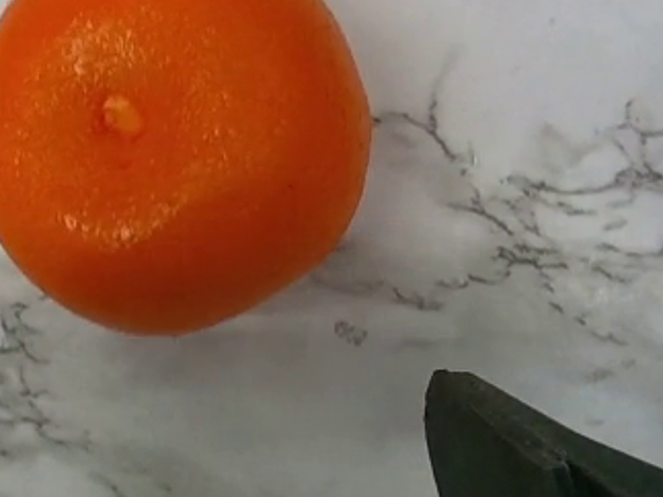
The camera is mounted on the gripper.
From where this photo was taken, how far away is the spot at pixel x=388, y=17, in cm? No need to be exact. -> That's 19 cm.
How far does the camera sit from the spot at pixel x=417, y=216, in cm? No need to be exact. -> Looks like 19 cm.
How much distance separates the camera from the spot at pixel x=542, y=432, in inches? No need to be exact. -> 4 in from the camera.
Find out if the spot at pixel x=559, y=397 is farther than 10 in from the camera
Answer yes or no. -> no
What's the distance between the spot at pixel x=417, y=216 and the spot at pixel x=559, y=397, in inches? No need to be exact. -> Close to 2 in.
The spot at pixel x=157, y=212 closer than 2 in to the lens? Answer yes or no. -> no
